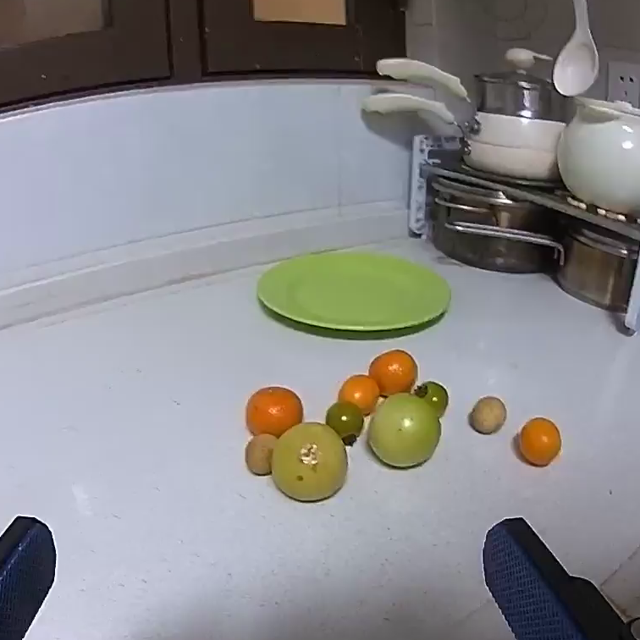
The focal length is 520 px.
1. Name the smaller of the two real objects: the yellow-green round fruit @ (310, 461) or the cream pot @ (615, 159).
the yellow-green round fruit
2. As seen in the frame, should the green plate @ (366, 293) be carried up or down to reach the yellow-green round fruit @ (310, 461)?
down
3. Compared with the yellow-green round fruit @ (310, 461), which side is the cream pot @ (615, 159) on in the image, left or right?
right
